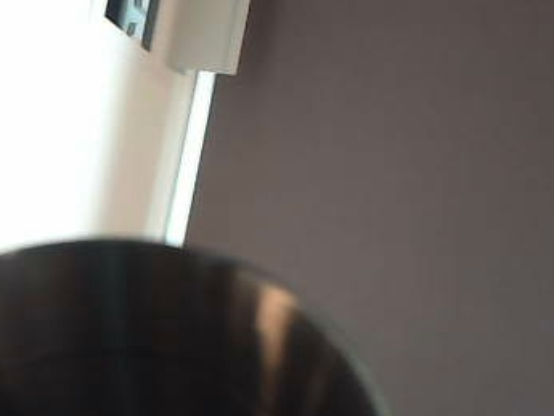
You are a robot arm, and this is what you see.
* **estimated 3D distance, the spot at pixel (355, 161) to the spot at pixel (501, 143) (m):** 0.09
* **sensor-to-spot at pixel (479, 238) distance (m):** 0.49
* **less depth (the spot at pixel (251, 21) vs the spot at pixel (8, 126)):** spot at pixel (8, 126)
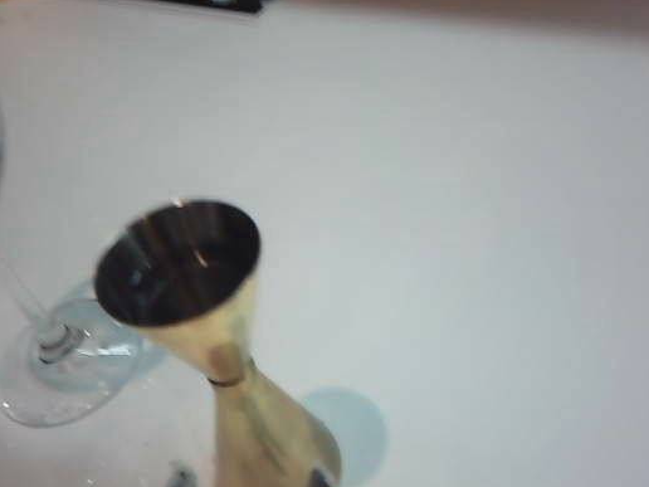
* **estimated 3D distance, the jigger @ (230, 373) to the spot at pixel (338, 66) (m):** 0.34
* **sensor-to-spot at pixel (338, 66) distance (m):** 0.46
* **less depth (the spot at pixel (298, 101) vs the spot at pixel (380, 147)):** spot at pixel (380, 147)
